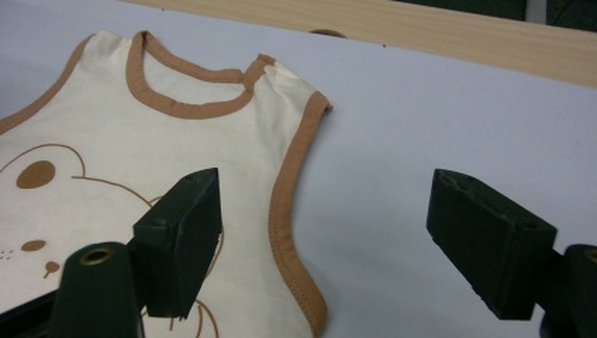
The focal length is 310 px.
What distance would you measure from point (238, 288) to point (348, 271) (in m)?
0.056

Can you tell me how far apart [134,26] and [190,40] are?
61 mm

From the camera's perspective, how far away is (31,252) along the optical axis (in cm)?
16.9

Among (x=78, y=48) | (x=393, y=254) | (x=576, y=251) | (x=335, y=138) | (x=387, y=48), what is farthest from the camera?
(x=78, y=48)

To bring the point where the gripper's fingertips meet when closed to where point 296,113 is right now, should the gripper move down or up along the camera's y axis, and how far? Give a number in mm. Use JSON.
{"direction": "up", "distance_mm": 44}

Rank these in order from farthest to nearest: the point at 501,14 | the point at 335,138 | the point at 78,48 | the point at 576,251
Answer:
the point at 501,14
the point at 78,48
the point at 335,138
the point at 576,251

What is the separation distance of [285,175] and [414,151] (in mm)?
81

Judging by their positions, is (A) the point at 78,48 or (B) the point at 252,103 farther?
(A) the point at 78,48

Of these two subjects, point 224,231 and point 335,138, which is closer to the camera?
point 224,231

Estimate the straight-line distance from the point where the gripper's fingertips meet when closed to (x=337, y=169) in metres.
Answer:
0.073

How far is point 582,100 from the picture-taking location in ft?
0.650

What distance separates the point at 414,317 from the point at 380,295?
0.018m

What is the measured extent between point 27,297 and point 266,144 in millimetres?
150

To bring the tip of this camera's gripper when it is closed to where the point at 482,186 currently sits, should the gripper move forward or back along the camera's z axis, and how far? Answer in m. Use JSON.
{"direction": "back", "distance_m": 0.029}

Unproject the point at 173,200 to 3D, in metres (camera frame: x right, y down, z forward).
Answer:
(-0.031, 0.008, 0.076)

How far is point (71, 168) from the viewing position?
196 millimetres

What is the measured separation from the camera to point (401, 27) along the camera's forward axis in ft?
0.913

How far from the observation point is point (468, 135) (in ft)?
0.624

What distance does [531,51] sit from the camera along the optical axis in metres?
0.255

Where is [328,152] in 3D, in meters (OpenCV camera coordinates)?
(0.019, -0.010, 0.190)

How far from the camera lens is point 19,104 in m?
0.227

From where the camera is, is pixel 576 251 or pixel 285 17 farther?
pixel 285 17

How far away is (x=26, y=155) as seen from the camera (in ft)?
0.666

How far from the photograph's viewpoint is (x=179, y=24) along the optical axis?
264 millimetres

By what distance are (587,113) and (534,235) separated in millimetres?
194

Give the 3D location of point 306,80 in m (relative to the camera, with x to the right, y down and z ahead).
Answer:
(0.006, -0.063, 0.221)

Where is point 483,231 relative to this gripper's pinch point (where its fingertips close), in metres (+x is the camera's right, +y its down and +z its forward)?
(0.035, 0.008, -0.040)
